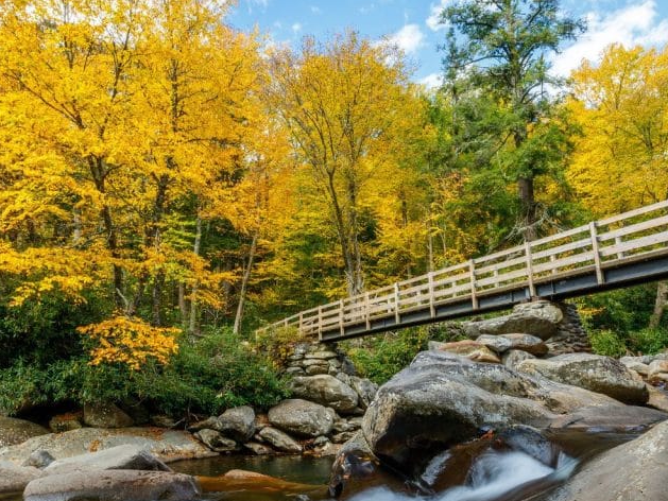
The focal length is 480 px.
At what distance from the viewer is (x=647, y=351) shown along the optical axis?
16.4 meters

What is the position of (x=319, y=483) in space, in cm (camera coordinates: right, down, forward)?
(-23, 361, 757)

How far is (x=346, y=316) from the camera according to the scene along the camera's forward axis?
1624 cm

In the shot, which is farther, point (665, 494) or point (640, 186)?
point (640, 186)

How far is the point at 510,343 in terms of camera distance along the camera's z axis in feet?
40.4

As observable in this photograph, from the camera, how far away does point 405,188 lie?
67.9 feet

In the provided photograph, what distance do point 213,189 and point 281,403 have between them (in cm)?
584

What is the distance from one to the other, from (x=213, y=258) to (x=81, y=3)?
14.3 metres

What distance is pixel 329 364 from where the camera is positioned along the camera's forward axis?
15.3 meters

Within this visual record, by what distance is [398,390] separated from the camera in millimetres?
5577

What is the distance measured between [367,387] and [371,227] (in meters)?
11.5

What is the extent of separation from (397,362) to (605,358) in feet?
28.2

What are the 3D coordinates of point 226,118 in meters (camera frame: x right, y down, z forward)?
(-2.70, -3.34, 12.05)

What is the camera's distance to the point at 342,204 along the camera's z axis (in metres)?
19.6

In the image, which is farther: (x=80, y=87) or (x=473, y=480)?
(x=80, y=87)

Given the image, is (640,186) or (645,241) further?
(640,186)

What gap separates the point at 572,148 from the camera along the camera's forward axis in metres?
18.1

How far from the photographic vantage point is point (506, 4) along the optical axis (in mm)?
18280

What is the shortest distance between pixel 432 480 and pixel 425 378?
3.73 ft

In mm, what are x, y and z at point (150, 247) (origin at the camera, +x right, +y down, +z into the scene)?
(-3998, -69, 10503)

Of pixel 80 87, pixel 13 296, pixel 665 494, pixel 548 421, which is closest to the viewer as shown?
pixel 665 494

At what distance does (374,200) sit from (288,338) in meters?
6.98

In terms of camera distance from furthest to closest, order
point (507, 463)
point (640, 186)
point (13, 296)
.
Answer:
point (640, 186) > point (13, 296) > point (507, 463)
